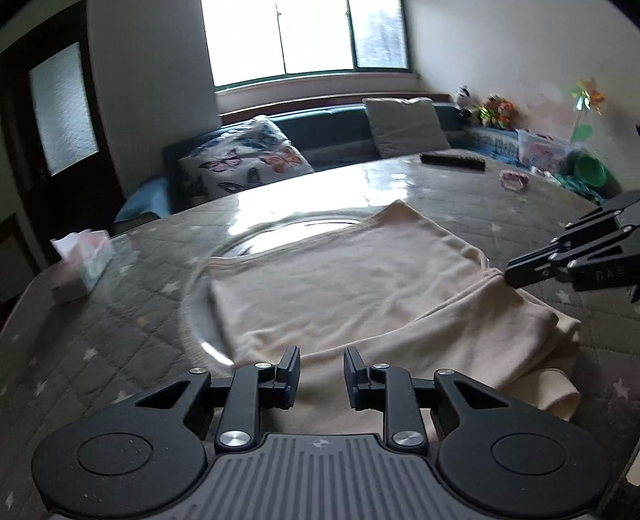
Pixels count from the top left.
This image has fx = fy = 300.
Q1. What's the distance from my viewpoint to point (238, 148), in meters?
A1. 1.478 meters.

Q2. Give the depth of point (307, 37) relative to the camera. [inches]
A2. 81.6 inches.

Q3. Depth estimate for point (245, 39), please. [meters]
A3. 1.912 meters.

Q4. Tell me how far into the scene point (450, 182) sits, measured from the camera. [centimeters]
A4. 52.2 centimeters.

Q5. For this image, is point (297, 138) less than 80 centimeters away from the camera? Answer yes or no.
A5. No.

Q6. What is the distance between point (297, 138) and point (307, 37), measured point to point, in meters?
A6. 1.381 meters.

